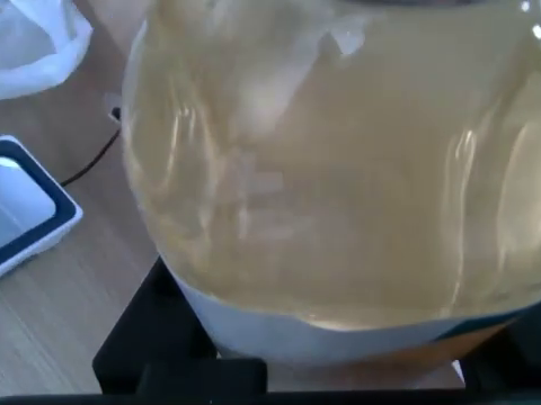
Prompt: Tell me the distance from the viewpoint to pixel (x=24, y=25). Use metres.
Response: Depth: 0.444 metres.

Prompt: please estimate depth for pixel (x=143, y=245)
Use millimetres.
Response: 465 millimetres or so.

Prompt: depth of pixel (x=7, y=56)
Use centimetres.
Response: Roughly 42.2 centimetres from the viewpoint.

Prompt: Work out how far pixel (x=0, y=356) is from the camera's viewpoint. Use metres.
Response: Around 0.313 metres.

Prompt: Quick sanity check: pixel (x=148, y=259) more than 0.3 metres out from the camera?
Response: yes

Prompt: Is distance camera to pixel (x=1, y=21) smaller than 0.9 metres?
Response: yes

